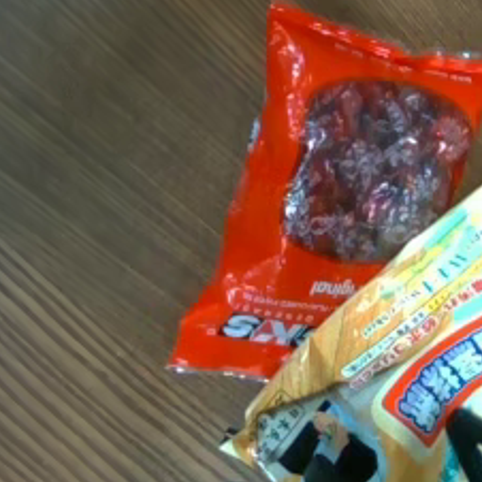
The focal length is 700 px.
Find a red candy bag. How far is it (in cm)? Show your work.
Position in the image: (374, 109)
Edge pixels: (301, 340), (387, 42)
Size in pixels = sqrt((387 - 301)**2 + (340 - 42)**2) = 310 px
Physical size ~ 12.9 cm
Depth = focal length * physical size / size in pixels = 700 * 12.9 / 310 = 29.1 cm
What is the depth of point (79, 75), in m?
0.285
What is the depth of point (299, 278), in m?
0.286
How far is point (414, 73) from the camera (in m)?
0.280
